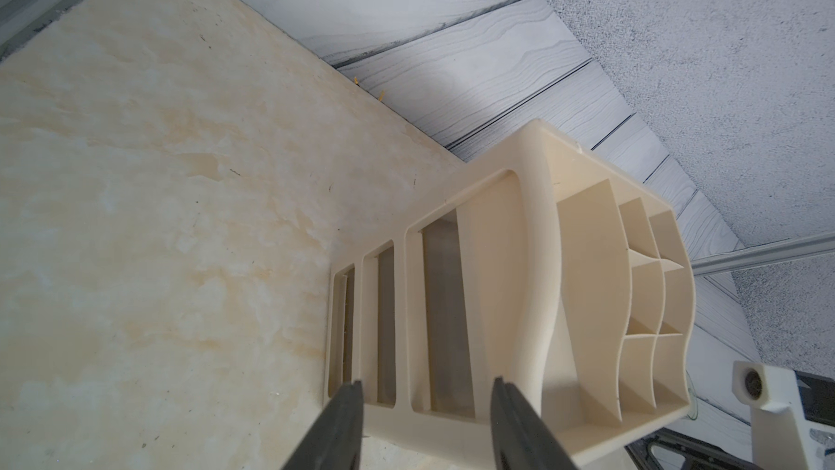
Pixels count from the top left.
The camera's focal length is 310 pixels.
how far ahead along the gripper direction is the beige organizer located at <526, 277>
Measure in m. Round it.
0.05
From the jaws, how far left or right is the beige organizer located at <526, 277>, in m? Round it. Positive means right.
0.05
